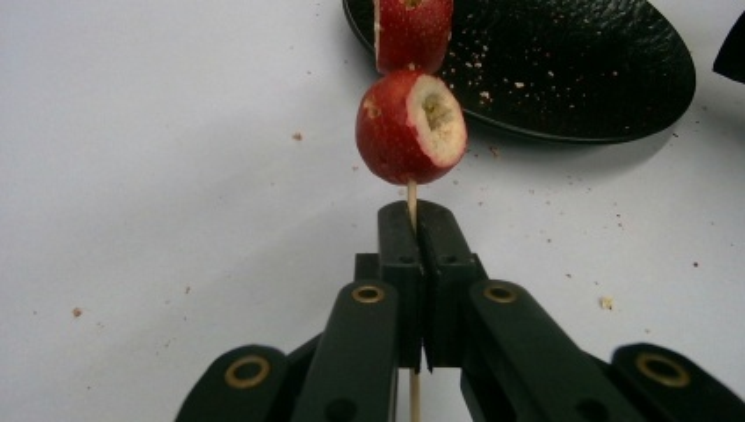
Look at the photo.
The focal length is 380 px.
Suppose someone pokes the black plate seen at (570, 71) so it slides left in the picture; does it go toward the centre or away from the centre of the frame?
toward the centre
Which way should the wrist camera pan, right or left, to push the black plate seen at (570, 71) out of the image soonest?
left
